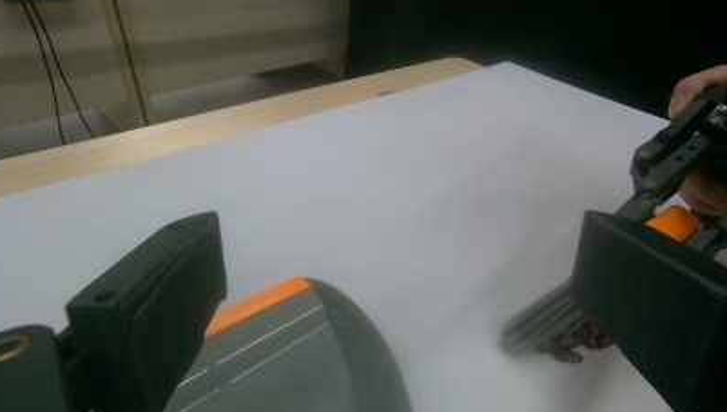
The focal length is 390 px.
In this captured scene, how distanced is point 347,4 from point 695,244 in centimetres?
166.8

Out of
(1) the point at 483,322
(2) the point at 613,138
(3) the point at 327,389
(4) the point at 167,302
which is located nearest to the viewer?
(4) the point at 167,302

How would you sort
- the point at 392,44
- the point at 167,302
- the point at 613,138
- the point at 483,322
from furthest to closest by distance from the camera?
the point at 392,44
the point at 613,138
the point at 483,322
the point at 167,302

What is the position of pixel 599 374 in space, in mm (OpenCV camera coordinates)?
(134, 96, 223)

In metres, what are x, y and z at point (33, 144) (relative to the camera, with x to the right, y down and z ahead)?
(-1.044, -0.195, 1.223)

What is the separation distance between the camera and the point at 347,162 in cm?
37.0

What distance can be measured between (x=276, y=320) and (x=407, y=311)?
7.9 centimetres

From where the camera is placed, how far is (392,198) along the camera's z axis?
0.334m

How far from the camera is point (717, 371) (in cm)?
5.9

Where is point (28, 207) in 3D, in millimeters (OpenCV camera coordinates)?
(-243, 1, 280)

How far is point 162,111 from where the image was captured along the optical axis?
4.769ft

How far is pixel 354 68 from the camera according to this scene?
5.503 ft

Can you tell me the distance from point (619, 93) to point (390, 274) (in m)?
0.809

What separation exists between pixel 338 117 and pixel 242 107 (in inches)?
5.04

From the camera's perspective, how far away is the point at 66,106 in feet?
3.783

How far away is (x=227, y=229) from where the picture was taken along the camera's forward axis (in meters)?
0.287

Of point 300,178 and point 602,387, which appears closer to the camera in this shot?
point 602,387

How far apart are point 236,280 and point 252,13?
1419 millimetres

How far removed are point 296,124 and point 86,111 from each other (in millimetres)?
1219

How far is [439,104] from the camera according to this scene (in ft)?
1.629

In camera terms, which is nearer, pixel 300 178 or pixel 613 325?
pixel 613 325

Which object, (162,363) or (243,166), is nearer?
(162,363)

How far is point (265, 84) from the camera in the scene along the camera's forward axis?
5.734 ft
